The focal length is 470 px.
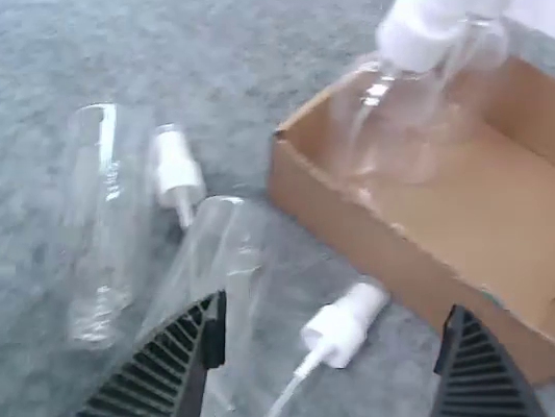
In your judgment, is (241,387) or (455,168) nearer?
(241,387)

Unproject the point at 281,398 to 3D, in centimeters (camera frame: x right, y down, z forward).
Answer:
(0.2, 8.8, 21.9)

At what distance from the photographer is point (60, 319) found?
222mm

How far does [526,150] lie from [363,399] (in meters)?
0.233

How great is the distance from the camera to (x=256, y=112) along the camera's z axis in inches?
12.85

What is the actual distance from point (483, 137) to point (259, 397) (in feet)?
0.823

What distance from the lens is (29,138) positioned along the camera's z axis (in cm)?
27.7

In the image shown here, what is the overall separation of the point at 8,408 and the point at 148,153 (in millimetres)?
149

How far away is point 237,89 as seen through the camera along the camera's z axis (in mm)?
336

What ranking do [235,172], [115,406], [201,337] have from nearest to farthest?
1. [115,406]
2. [201,337]
3. [235,172]

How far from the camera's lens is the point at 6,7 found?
338 millimetres

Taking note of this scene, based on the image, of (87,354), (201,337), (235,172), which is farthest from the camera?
(235,172)

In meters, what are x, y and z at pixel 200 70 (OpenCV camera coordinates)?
(-0.056, -0.100, 0.339)

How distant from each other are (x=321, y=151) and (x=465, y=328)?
0.672 feet

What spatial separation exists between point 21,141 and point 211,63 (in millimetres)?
141

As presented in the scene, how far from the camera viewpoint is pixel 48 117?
0.288 meters

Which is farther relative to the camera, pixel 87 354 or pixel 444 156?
pixel 444 156

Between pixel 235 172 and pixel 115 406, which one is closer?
pixel 115 406

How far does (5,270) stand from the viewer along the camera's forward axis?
232mm

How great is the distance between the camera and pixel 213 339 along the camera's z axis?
0.113 meters

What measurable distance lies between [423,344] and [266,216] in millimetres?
110

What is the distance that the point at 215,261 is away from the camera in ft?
0.815

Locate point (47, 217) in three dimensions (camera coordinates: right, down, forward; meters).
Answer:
(-0.123, 0.005, 0.250)
